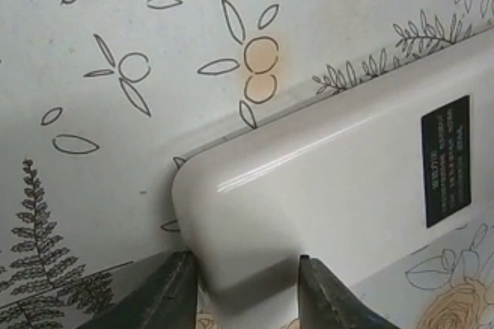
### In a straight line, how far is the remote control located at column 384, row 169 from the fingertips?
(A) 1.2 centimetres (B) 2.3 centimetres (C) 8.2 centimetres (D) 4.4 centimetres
(D)

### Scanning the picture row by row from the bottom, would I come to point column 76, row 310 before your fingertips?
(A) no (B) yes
(B)

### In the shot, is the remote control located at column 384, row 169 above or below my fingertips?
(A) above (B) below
(A)

